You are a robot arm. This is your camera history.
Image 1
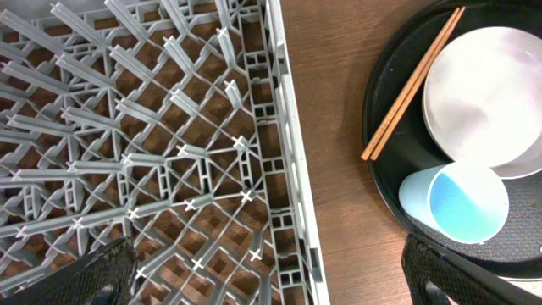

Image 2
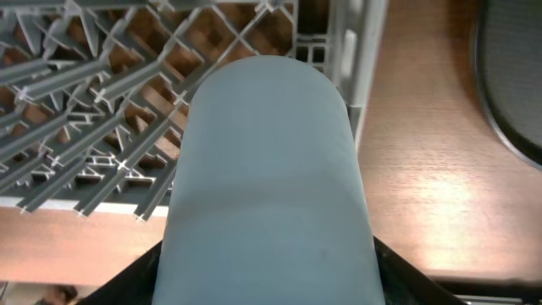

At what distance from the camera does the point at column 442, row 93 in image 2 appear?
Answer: Somewhere near 0.250 m.
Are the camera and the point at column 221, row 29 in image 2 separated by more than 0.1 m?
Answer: yes
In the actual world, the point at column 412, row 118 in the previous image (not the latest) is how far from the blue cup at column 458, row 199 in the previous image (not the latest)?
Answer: Around 0.109 m.
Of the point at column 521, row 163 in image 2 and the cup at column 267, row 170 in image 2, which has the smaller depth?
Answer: The cup at column 267, row 170 in image 2, it seems.
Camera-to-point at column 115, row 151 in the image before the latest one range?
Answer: It's 0.331 m away.
